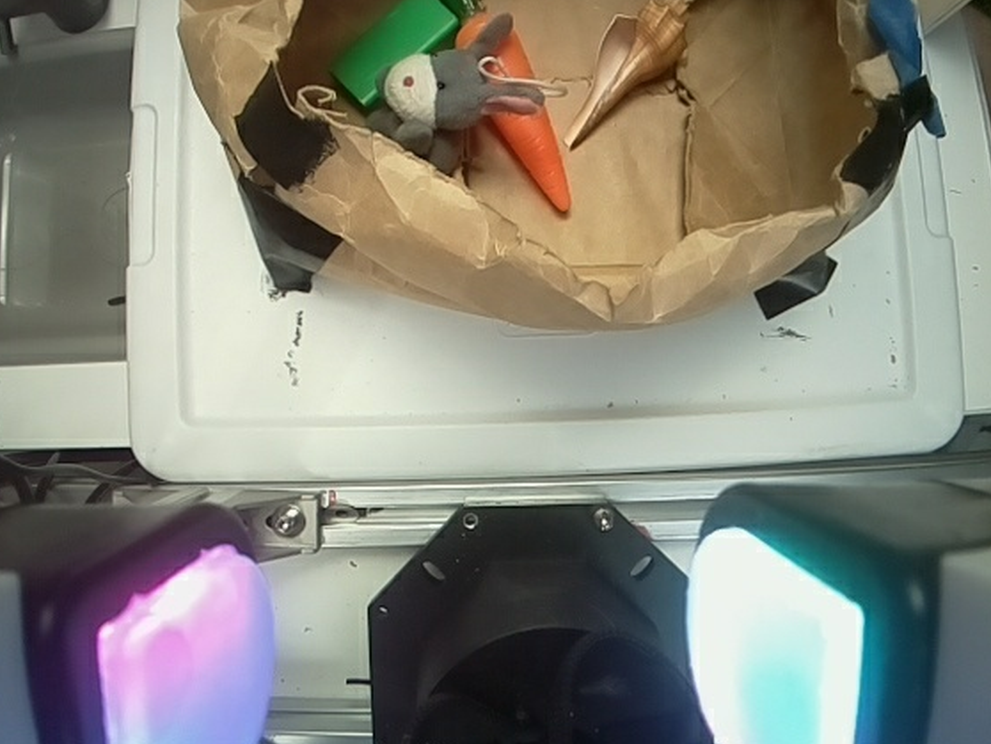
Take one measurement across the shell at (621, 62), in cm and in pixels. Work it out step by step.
Physical size ≈ 2.9 cm
Edge pixels: (602, 39), (640, 85)
Apparent size = sqrt((640 - 602)^2 + (85 - 39)^2) = 60 px
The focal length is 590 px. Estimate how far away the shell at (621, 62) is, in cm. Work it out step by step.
Distance = focal length * physical size / apparent size = 590 * 2.9 / 60 = 28.5 cm
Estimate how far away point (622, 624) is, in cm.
21.1
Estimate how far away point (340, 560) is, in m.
0.283
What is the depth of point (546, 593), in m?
0.223
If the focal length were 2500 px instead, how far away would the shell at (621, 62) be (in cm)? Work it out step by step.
Distance = focal length * physical size / apparent size = 2500 * 2.9 / 60 = 120.8 cm
